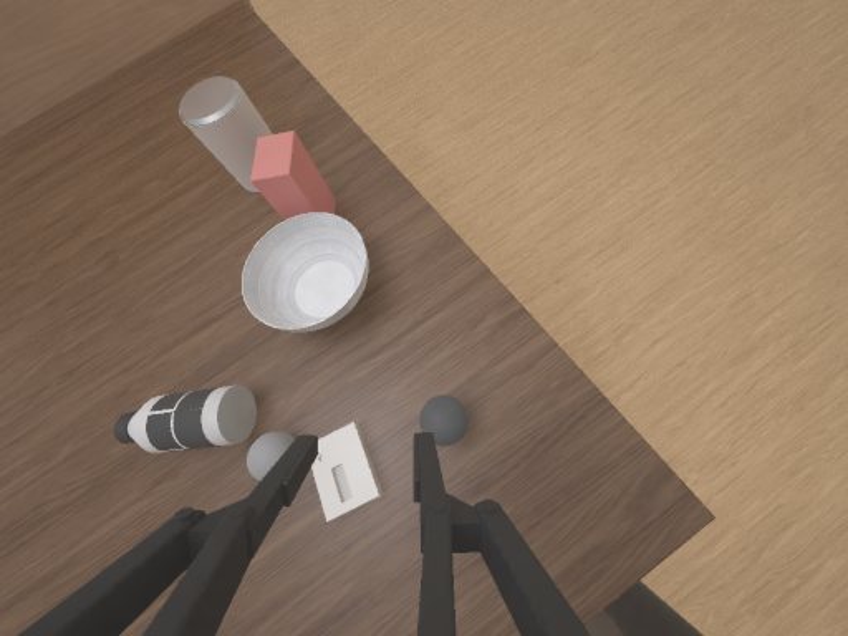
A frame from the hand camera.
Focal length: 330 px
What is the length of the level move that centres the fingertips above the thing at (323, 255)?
About 20.0 centimeters.

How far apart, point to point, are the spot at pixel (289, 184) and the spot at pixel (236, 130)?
About 12.0 centimeters.

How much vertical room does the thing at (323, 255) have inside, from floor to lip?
About 5.0 centimeters.

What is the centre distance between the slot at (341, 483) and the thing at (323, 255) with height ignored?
About 20.2 centimeters.

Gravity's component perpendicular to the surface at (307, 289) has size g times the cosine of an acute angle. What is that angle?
About 0°.

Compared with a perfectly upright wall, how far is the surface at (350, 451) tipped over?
About 90°.

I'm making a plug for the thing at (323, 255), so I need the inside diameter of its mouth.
About 12.9 centimeters.

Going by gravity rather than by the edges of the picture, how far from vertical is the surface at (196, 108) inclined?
About 90°.

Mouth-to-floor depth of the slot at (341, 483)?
About 0.8 centimeters.

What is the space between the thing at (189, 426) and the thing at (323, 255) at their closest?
About 6.5 centimeters.

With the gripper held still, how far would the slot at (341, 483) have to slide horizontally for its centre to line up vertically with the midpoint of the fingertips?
About 8.0 centimeters.

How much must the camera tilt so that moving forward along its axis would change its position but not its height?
About 67°.

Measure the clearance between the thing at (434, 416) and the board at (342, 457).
About 5.8 centimeters.

